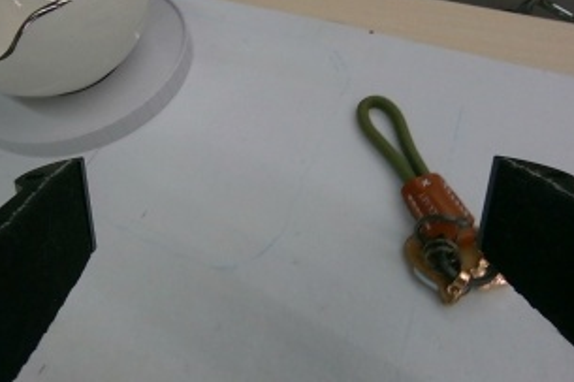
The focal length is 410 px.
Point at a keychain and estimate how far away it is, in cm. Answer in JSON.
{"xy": [450, 264], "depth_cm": 18.7}
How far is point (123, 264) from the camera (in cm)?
21.7
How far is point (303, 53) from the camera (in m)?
0.291
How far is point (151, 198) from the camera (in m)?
0.238
